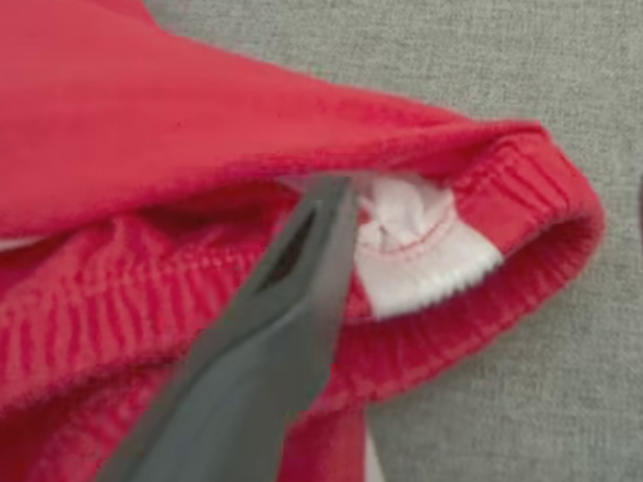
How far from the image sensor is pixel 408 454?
0.432ft

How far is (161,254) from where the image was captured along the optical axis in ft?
0.363

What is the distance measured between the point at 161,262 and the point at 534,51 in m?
0.105

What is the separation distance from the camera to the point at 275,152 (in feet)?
0.371

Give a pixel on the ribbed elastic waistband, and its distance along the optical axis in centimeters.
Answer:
[545, 199], 10.6 centimeters

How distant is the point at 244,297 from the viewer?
8.8cm

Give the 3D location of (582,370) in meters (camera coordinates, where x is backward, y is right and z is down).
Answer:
(-0.130, 0.047, 0.024)

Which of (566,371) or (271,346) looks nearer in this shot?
(271,346)

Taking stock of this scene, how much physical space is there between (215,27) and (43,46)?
0.061m

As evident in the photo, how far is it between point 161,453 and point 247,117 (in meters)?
0.062

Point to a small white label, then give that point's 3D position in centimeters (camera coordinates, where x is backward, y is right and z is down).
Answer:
(414,243), at (-10.9, 1.4, 0.0)

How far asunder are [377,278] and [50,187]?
0.050 meters

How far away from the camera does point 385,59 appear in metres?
0.173

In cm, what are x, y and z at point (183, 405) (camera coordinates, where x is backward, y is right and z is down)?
(-7.5, -1.2, 1.5)

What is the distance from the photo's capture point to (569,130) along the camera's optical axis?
153 mm

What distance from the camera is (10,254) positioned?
11.9cm

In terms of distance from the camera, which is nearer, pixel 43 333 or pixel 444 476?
pixel 43 333

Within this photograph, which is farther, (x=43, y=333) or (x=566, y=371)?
(x=566, y=371)

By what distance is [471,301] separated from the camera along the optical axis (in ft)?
0.391
